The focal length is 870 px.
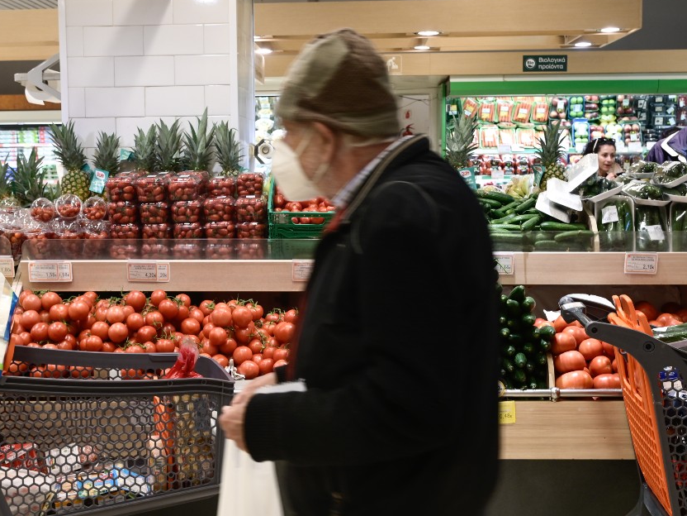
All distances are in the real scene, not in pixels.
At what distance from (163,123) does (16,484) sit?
2.61m

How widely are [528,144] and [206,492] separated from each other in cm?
813

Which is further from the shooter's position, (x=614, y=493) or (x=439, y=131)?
(x=439, y=131)

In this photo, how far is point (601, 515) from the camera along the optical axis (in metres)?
3.06

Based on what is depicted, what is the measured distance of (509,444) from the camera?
286 centimetres

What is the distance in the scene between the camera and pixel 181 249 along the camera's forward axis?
3489mm

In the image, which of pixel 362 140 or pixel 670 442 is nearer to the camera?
pixel 362 140

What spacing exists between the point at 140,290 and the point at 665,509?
205 centimetres

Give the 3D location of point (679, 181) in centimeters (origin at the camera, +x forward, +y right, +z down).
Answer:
(393, 149, -34)

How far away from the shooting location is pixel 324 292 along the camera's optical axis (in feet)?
4.35

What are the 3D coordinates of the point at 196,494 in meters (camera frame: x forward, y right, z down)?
(2.35, -0.40, 0.65)

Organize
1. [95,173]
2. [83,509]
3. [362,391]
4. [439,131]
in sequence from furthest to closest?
[439,131]
[95,173]
[83,509]
[362,391]

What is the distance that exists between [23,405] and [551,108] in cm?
862

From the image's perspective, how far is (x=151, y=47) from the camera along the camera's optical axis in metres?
5.10

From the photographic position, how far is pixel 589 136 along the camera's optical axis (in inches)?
394

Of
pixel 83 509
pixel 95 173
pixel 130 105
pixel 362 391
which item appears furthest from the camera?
pixel 130 105

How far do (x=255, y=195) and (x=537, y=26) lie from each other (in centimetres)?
426

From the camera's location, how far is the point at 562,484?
306 cm

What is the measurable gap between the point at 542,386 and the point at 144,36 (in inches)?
128

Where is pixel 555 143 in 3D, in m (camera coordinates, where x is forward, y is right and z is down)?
(4.60, 1.10, -0.60)

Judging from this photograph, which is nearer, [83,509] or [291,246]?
[83,509]

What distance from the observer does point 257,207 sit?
13.3 feet

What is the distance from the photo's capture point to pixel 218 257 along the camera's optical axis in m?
3.45
